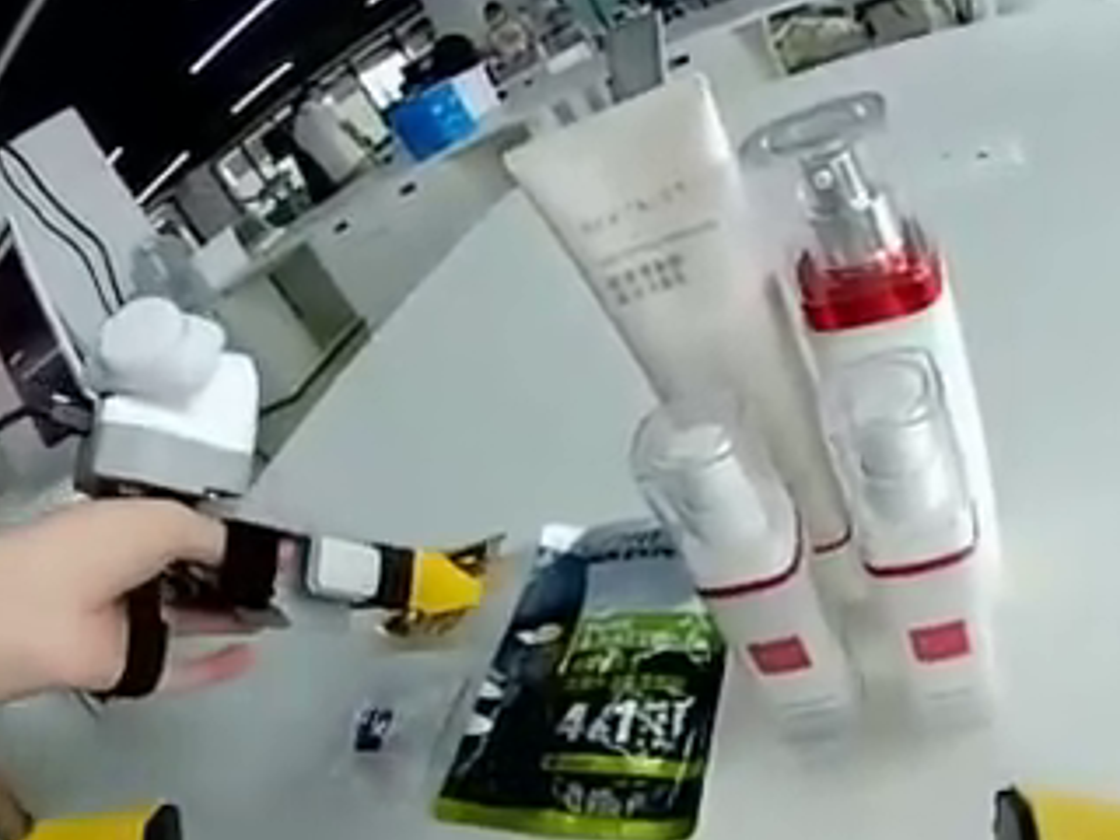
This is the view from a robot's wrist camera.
The width of the small bottle at 712,484 is 29 millimeters.
Of the small bottle at 712,484 and the green packet, nearest the camera position is the small bottle.
